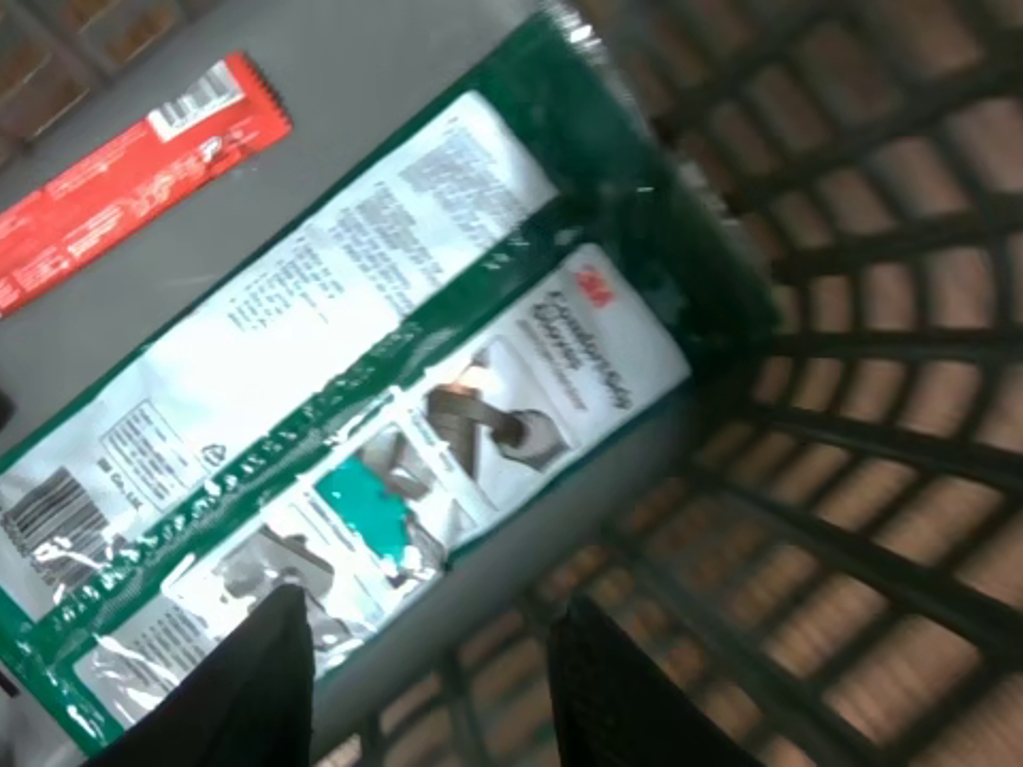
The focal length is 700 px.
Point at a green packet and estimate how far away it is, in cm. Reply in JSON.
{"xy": [504, 288], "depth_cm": 23.8}
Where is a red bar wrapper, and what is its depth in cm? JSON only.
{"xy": [224, 120], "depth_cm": 24.4}
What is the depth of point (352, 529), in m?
0.247
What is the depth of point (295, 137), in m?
0.251
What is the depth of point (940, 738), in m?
0.119
